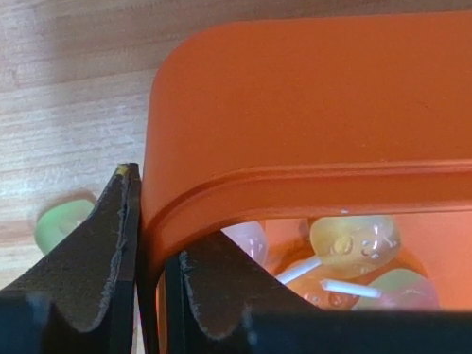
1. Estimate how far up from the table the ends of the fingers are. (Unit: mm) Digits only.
44
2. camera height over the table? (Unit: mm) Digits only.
175
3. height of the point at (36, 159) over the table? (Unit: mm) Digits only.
0
